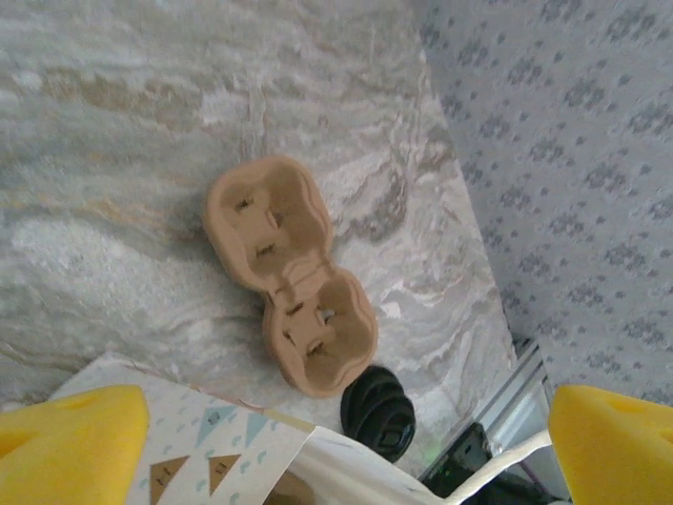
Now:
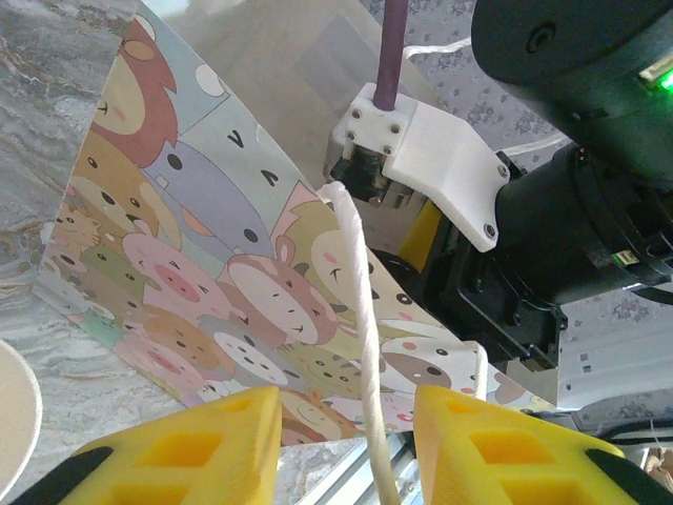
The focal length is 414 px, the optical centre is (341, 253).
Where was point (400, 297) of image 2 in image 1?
moved
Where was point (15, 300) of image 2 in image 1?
out of view
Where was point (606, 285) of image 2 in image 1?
moved
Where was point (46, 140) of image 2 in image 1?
[1, 292]
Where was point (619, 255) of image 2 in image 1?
out of view
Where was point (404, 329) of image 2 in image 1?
moved
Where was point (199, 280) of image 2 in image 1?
out of view
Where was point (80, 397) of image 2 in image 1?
out of view
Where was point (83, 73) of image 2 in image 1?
[49, 178]
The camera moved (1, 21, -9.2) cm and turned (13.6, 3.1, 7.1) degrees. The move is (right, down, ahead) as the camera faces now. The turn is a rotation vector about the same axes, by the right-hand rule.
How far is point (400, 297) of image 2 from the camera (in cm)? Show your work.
In image 1: it moved, so can't triangulate
Estimated depth ≈ 14.6 cm
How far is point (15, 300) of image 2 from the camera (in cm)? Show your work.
In image 1: out of view, so can't triangulate
Estimated depth ≈ 28.5 cm
